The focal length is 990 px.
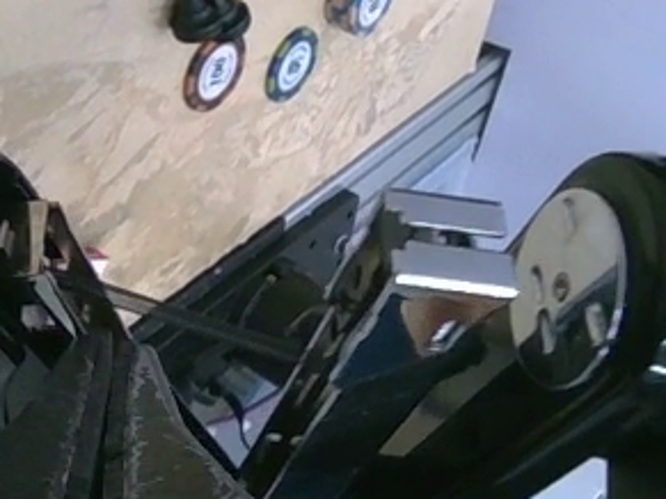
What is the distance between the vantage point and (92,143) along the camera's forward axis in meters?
0.39

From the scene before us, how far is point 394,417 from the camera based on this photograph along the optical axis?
16.0 centimetres

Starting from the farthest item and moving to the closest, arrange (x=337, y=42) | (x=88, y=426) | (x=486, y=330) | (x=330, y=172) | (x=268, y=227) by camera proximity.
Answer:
(x=330, y=172) > (x=268, y=227) > (x=337, y=42) > (x=486, y=330) > (x=88, y=426)

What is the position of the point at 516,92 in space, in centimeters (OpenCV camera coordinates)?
(13.4, -11.9, 77.0)

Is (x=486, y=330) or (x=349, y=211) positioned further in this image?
(x=349, y=211)

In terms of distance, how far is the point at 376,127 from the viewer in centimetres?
63.5

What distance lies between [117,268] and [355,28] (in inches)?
6.72

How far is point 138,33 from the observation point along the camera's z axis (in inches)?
14.82

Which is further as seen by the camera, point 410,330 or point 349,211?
point 349,211

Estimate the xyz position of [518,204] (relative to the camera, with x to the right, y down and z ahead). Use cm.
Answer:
(14.3, -3.7, 81.6)

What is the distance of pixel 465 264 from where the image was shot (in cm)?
13.4

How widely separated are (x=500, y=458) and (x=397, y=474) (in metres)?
0.02

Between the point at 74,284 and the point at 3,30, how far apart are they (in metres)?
0.19

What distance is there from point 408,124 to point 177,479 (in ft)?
1.97

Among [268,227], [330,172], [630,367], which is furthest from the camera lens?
[330,172]

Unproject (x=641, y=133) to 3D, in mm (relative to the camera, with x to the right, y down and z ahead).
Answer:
(212, -82, 730)

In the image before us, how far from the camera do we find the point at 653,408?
0.448 ft

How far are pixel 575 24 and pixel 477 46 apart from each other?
2.68 inches

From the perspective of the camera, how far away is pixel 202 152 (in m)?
0.47

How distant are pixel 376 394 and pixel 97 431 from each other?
0.06 m

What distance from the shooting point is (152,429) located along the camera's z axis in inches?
4.01

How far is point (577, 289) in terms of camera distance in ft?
0.46
